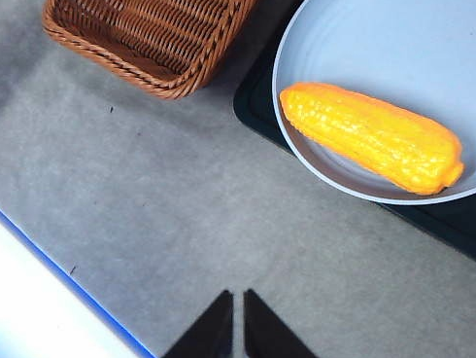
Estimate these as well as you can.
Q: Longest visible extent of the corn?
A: about 13.6 centimeters
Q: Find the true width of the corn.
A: about 4.5 centimeters
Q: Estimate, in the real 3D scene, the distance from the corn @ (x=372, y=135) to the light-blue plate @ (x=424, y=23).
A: about 11.3 centimeters
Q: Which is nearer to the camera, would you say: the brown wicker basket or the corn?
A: the corn
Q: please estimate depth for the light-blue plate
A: about 33.5 centimeters
